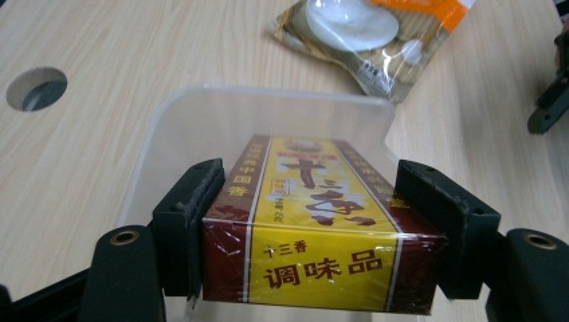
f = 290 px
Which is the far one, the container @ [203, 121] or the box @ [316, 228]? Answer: the container
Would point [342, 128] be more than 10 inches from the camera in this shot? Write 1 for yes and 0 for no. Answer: 0
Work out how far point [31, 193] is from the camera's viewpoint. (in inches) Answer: roughly 8.7 inches
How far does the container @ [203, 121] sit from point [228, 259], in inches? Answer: roughly 4.5 inches
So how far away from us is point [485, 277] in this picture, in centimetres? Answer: roughly 6.8 centimetres
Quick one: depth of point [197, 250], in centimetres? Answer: roughly 7.0 centimetres
